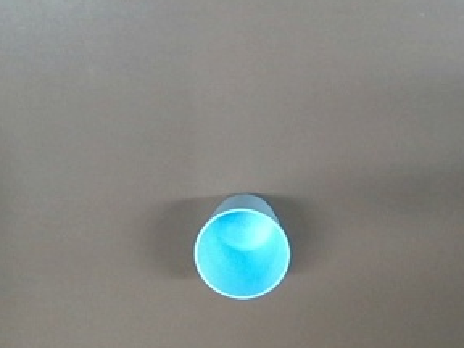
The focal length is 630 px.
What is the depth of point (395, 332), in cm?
60.6
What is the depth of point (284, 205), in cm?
58.1
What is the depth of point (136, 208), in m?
0.584
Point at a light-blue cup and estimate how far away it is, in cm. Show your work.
Pixel: (242, 247)
Edges: (197, 270), (281, 228)
Size in the image = sqrt((281 - 197)^2 + (270 - 228)^2) = 94 px
Physical size ≈ 8.6 cm
Depth = focal length * physical size / size in the image = 630 * 8.6 / 94 = 57.6 cm
